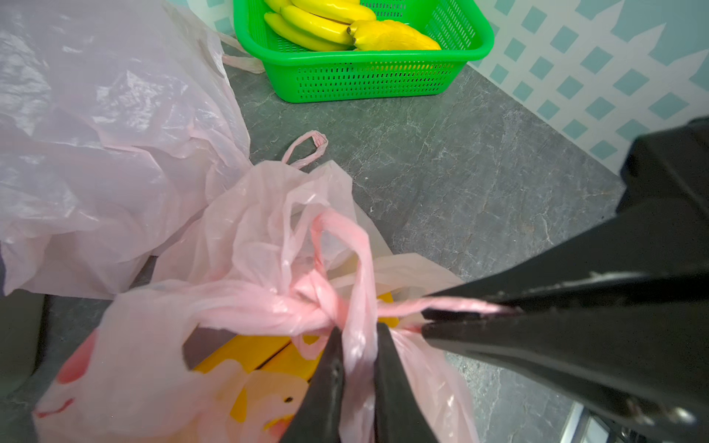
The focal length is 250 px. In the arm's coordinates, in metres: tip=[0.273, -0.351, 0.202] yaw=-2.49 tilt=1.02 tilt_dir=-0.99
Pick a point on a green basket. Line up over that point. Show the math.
Green basket: at (308, 76)
Spot straight below the gripper: (358, 354)
Offset right in the image ≈ -0.056 m
Offset up in the image ≈ 0.328 m
Image right, in the arm's axes = (cos(yaw), sin(yaw)) = (cos(-2.49), sin(-2.49)) = (-0.795, -0.606)
Image up, in the arm's axes = (-sin(yaw), cos(yaw)) = (0.606, -0.795)
Move = offset right * image right + offset up * image up = -0.056 * (-0.795, -0.606) + 0.328 * (0.606, -0.795) = (0.243, -0.227) m
Goal = tip + move = (0.273, -0.351) + (0.243, -0.227) = (0.516, -0.578) m
Distance to move = sqrt(0.243^2 + (-0.227)^2) = 0.333 m
Lined up before the move (within 0.02 m)? 0.333 >= 0.02, so no
